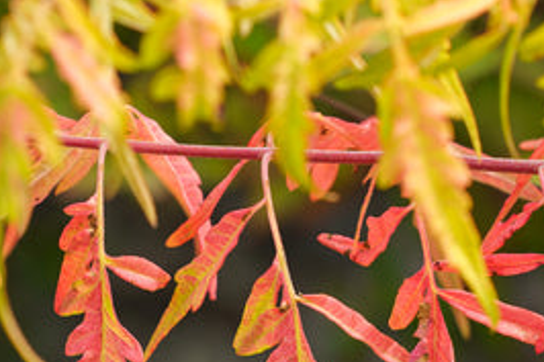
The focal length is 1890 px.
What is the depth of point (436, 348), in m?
0.330
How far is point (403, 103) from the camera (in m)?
0.278
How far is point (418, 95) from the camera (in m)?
0.278
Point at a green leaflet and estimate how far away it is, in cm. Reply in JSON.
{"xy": [432, 170], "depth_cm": 27.6}
